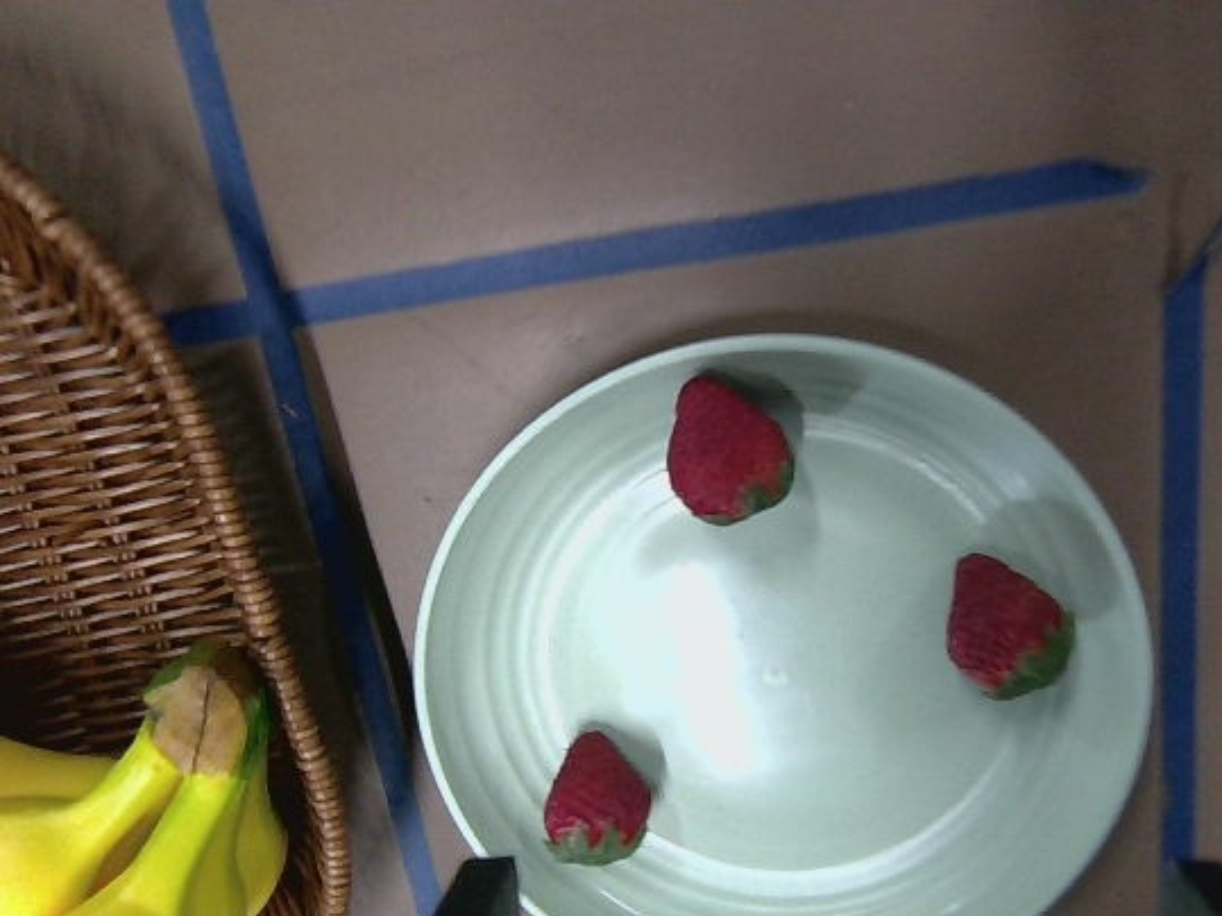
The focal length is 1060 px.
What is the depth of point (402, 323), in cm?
28.2
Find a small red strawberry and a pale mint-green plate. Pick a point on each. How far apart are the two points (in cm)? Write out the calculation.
Small red strawberry: pixel (597, 806), depth: about 29.4 cm
Pale mint-green plate: pixel (864, 821), depth: about 31.5 cm
Offset across the image: about 7.7 cm
Depth offset = 31.5 - 29.4 = 2.1 cm
Straight-line distance = sqrt(offset across the image^2 + depth offset^2) = sqrt(7.7^2 + 2.1^2) = 8.0 cm
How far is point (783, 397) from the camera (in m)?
0.270
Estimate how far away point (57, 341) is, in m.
0.279
